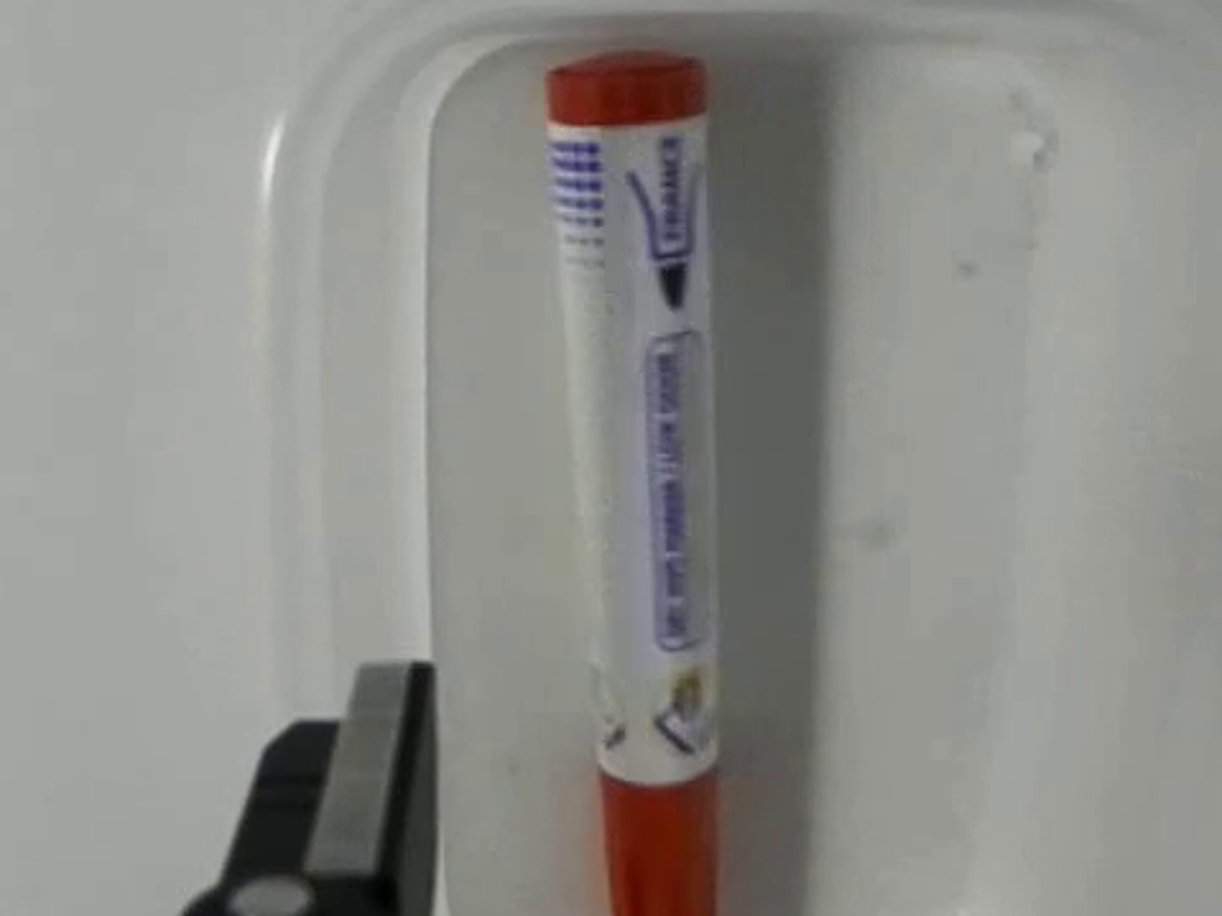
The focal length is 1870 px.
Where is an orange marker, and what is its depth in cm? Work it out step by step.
Pixel: (654, 463)
Endpoints: (580, 525), (715, 521)
Span in pixels = √((715 − 580)² + (525 − 521)²) = 135 px
Actual span ≈ 1.8 cm
Depth = focal length × actual span / span in pixels = 1870 × 1.8 / 135 = 24.9 cm
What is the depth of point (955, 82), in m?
0.24
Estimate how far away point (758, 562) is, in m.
0.27
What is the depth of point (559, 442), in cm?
25.8
